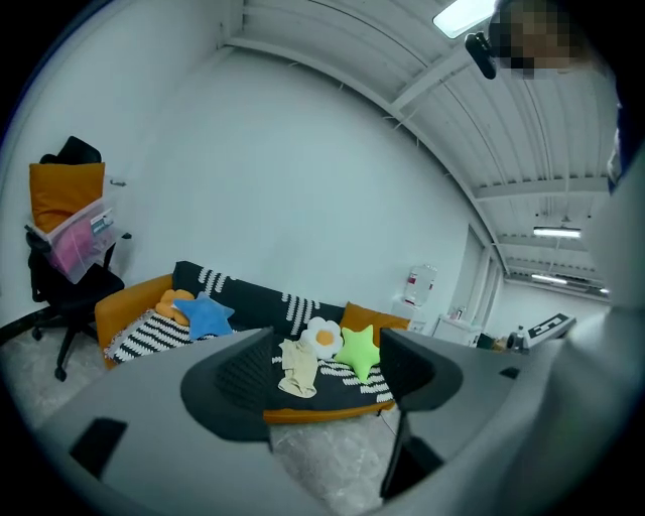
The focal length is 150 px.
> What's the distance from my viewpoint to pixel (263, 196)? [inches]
39.5 in
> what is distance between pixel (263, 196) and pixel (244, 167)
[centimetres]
26.4 cm
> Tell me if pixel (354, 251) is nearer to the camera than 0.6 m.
no
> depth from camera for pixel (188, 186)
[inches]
32.1 in
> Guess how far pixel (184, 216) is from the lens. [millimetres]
827 mm
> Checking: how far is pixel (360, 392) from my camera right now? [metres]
0.634 m
